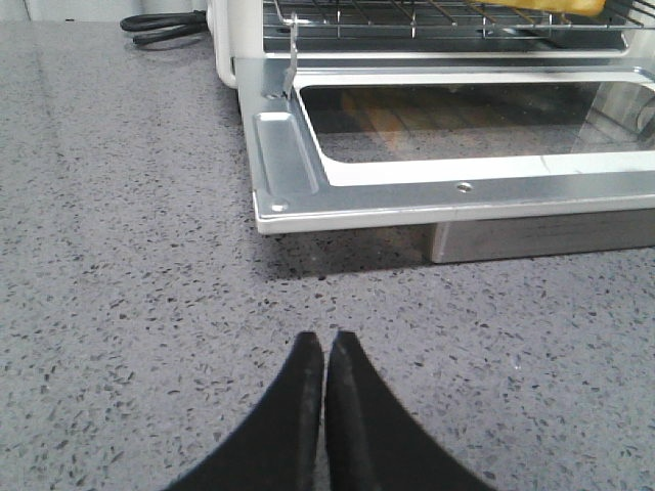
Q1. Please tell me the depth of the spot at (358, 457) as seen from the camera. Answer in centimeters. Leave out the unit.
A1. 6.7

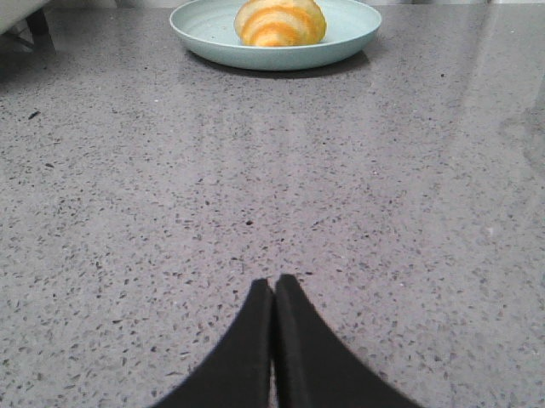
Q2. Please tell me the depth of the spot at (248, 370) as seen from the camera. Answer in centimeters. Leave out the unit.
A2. 7.1

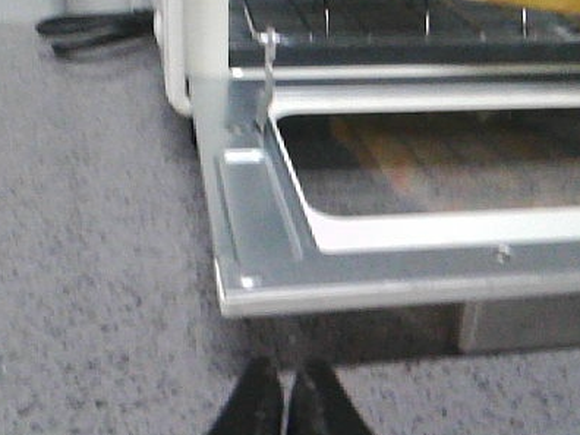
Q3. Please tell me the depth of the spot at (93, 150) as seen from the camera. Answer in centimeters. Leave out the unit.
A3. 34.9

